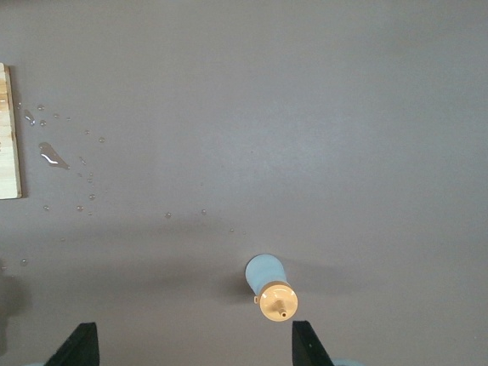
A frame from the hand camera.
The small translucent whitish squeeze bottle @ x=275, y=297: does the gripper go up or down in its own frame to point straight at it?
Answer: down
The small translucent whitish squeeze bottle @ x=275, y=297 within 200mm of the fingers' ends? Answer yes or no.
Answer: no
